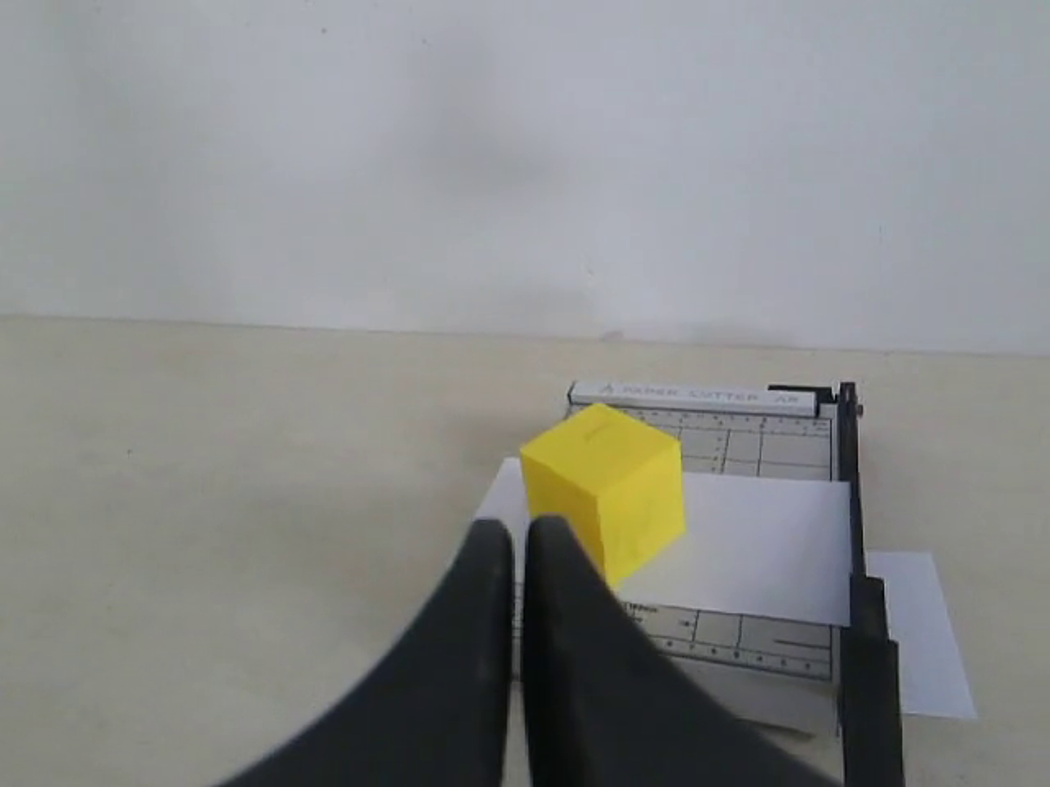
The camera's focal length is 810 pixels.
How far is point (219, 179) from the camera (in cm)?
79.3
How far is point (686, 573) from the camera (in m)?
0.42
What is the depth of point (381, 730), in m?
0.07
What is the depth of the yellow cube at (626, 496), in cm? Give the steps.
Actual size ≈ 8.9 cm
Edges: (549, 429), (674, 538)
Size in the image = √((674 − 549)² + (538 − 429)²) = 166 px
Distance from the camera = focal length × actual size / size in the image = 810 × 8.9 / 166 = 43.4 cm
